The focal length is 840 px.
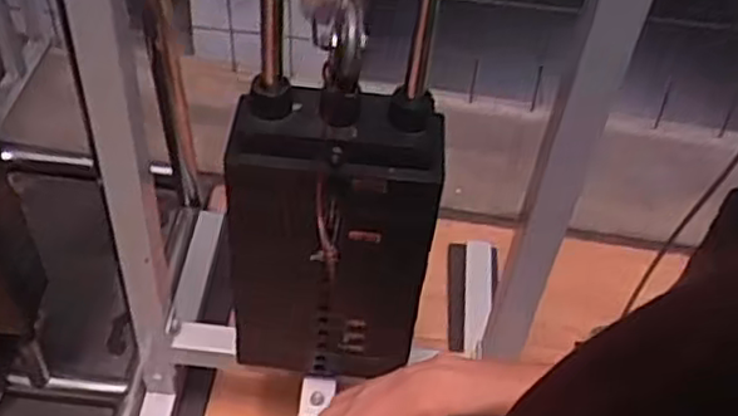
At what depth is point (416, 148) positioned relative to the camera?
98.5 centimetres

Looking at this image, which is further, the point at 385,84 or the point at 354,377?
the point at 385,84

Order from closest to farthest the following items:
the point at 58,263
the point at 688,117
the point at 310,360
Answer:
the point at 310,360 → the point at 58,263 → the point at 688,117

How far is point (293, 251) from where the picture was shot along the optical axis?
1.042 metres

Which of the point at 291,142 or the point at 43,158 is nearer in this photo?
the point at 291,142

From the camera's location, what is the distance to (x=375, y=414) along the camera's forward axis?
50.4 cm

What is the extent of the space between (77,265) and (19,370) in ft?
0.882

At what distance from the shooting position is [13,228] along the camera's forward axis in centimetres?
122.7

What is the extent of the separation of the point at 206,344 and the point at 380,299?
0.345 metres

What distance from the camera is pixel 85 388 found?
1.419 metres

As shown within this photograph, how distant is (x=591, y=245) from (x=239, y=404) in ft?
2.684

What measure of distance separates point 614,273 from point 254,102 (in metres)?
1.073

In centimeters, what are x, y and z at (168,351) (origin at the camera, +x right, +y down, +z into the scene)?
(-31.7, 22.6, 132.2)

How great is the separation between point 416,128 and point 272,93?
0.171 m

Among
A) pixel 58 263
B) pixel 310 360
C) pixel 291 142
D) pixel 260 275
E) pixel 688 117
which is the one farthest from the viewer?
pixel 688 117

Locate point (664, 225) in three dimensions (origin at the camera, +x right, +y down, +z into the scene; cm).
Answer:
(64.0, 3.8, 185.8)

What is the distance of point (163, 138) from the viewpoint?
1.655m

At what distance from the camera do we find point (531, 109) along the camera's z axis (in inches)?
80.55

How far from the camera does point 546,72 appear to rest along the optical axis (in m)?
1.988

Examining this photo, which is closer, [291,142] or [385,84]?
[291,142]

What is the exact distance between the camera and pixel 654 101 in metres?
2.008

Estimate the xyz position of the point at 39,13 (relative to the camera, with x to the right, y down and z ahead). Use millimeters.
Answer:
(-771, -455, 1949)

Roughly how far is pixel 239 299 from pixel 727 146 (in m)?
1.440
